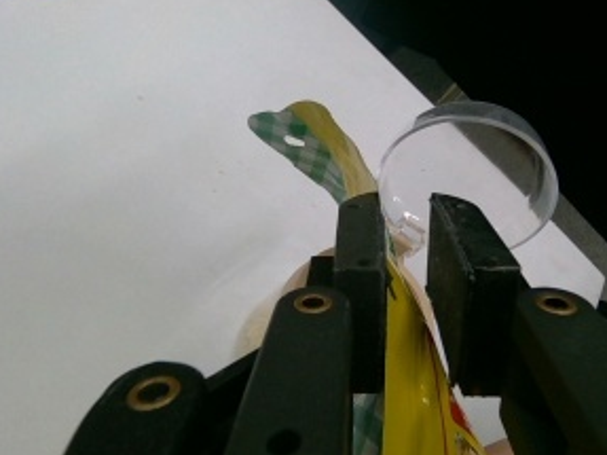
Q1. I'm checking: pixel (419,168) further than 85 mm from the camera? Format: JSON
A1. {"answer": true}

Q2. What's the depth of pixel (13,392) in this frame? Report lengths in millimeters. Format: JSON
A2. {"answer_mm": 239}

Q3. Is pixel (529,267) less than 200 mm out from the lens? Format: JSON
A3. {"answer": false}

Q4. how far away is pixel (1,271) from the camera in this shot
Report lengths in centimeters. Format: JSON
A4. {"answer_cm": 25.7}

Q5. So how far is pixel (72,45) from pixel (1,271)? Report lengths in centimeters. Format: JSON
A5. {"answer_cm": 15.9}

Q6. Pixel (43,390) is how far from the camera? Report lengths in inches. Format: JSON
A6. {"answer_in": 9.6}

